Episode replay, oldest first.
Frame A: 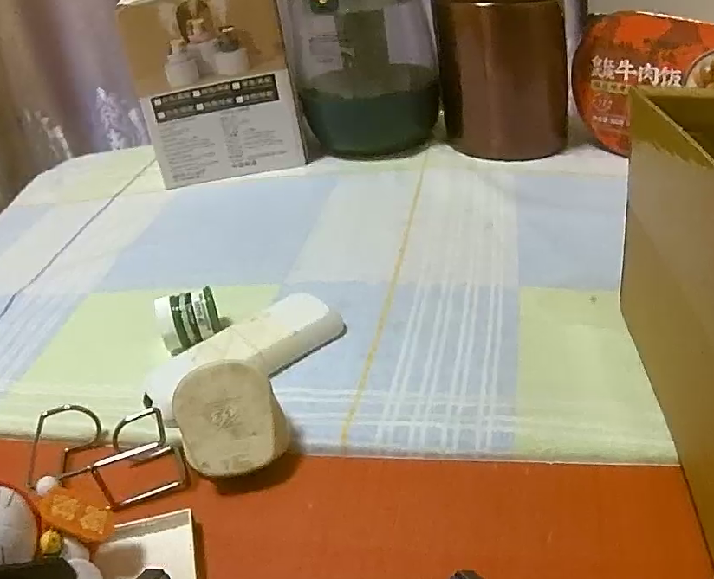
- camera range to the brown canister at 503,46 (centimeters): 49.9
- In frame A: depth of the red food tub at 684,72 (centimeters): 47.4
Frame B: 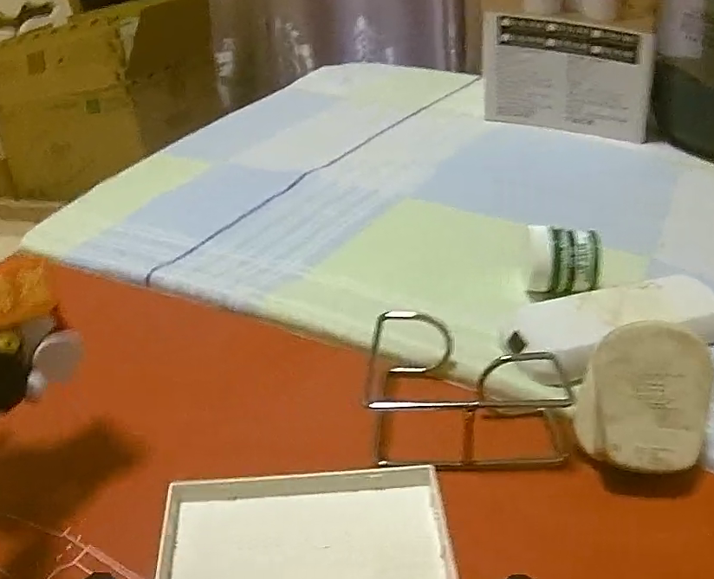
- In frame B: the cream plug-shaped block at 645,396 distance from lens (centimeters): 19.7
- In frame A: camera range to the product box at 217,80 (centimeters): 53.2
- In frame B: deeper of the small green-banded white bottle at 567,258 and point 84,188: point 84,188
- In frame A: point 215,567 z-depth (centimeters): 23.9
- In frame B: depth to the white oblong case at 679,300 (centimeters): 26.8
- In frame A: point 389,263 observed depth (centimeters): 41.7
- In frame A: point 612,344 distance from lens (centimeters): 32.5
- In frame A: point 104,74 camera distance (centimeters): 150.3
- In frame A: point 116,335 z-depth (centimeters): 39.2
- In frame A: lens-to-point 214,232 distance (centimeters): 49.3
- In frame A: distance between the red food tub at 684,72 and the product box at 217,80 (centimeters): 38.9
